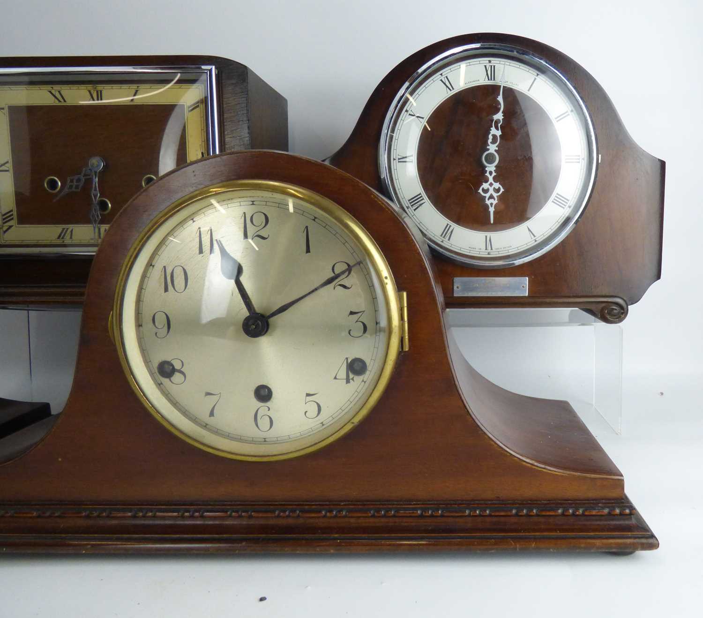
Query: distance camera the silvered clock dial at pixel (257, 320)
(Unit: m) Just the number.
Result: 0.597
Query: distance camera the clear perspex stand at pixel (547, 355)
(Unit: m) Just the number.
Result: 0.898
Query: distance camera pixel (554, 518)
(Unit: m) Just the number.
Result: 0.606
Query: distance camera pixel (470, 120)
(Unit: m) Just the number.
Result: 0.743
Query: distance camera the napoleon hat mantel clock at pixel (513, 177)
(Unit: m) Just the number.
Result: 0.745
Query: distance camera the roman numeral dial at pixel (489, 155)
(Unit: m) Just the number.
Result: 0.743
